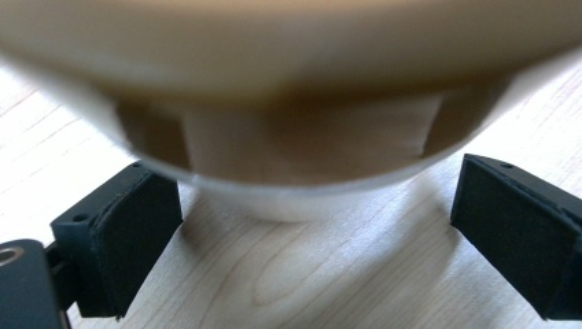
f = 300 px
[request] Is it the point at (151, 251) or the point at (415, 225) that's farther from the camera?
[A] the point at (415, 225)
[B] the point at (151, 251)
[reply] A
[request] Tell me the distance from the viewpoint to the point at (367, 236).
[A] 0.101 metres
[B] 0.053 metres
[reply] A
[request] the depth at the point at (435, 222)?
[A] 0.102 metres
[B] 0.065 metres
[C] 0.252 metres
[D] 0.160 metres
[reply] A
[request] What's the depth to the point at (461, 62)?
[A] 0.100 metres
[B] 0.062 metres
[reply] A
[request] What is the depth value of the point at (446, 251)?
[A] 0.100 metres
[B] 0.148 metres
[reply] A
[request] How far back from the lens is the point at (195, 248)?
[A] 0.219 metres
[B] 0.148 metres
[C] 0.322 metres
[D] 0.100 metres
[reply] D
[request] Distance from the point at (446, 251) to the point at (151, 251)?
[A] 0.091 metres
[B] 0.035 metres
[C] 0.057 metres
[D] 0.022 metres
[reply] A
